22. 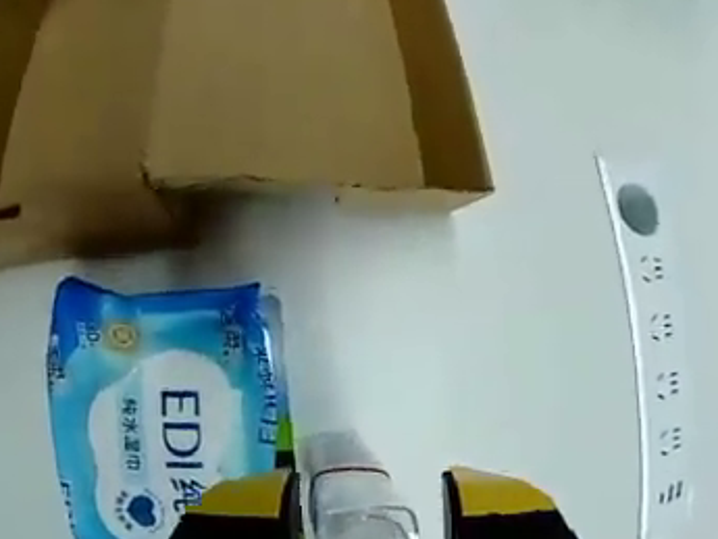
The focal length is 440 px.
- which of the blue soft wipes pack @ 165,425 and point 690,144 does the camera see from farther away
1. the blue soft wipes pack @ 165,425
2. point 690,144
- 2. point 690,144
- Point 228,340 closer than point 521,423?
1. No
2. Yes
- 2. Yes
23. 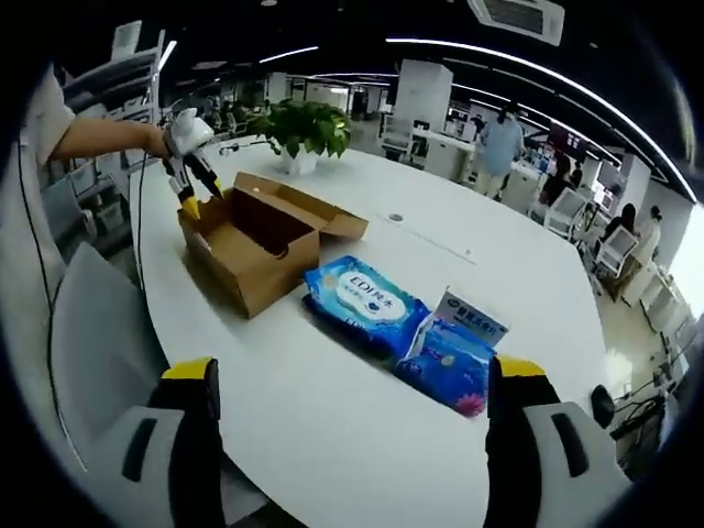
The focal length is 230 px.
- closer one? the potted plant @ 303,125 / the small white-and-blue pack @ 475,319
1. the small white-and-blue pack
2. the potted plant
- 1. the small white-and-blue pack
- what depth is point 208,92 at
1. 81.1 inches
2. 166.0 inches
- 2. 166.0 inches
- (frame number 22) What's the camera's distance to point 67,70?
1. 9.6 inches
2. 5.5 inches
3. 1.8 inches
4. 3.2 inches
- 1. 9.6 inches
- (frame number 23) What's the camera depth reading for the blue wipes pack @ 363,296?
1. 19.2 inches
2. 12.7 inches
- 2. 12.7 inches
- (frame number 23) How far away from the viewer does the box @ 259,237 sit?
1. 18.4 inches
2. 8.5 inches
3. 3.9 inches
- 1. 18.4 inches
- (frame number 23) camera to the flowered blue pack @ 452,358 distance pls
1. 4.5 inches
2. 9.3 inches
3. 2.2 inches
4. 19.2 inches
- 2. 9.3 inches
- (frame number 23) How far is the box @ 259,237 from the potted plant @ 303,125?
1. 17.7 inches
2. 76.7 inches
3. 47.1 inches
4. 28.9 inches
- 1. 17.7 inches
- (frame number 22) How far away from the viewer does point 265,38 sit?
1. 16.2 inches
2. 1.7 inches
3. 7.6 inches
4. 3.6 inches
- 3. 7.6 inches
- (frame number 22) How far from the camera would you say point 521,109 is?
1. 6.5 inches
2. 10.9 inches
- 2. 10.9 inches
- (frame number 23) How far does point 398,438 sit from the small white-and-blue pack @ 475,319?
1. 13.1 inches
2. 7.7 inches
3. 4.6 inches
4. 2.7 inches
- 2. 7.7 inches
